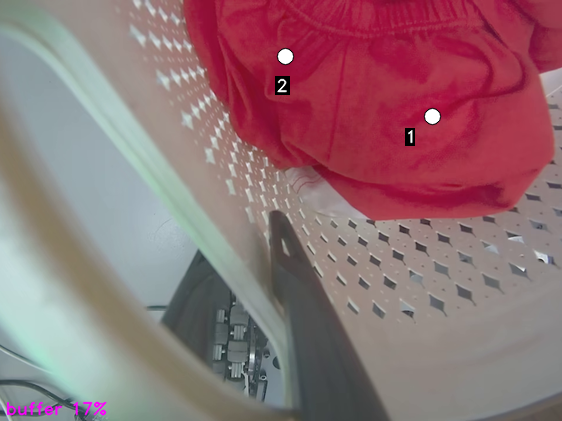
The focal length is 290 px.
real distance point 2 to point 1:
8 centimetres
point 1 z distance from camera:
14 centimetres
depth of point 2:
14 centimetres
